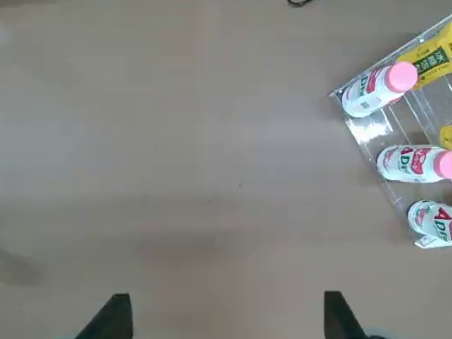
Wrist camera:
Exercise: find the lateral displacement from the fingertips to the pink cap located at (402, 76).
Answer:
right by 21.4 centimeters
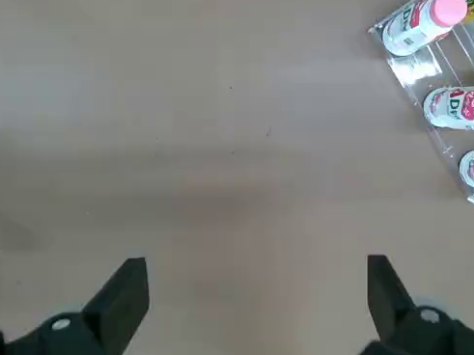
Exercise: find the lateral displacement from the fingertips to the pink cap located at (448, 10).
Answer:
right by 20.4 centimeters
